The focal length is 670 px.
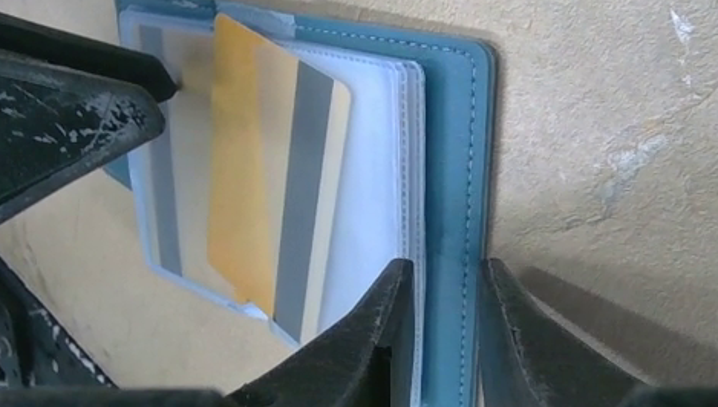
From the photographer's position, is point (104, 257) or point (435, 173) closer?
point (435, 173)

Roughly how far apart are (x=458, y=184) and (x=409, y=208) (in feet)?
0.045

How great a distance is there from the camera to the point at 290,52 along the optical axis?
16.7 cm

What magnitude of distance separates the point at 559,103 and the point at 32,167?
0.126 metres

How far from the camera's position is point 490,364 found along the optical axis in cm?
12.2

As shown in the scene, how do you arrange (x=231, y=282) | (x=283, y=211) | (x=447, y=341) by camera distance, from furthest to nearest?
(x=231, y=282) > (x=283, y=211) > (x=447, y=341)

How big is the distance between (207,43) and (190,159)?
41 millimetres

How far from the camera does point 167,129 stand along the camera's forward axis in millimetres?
231

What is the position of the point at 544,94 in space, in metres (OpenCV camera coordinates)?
(0.038, -0.022, 0.131)

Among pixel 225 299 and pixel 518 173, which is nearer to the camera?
pixel 518 173

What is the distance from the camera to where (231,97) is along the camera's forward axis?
192 mm

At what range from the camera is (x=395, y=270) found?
13.4cm

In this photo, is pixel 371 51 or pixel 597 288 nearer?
pixel 597 288

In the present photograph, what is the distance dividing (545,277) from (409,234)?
0.034 m

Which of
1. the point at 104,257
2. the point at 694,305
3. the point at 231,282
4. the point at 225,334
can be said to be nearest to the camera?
the point at 694,305

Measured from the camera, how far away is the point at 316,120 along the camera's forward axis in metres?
0.167

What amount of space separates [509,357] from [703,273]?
0.052 metres

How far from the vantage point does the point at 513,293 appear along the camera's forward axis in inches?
4.55

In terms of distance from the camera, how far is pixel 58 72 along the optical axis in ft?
0.542

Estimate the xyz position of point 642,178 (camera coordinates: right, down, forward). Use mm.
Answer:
(54, -5, 120)

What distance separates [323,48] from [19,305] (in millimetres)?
358

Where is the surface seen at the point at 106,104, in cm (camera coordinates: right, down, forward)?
(-6.0, -2.4, 17.0)

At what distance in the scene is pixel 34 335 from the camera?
444 mm
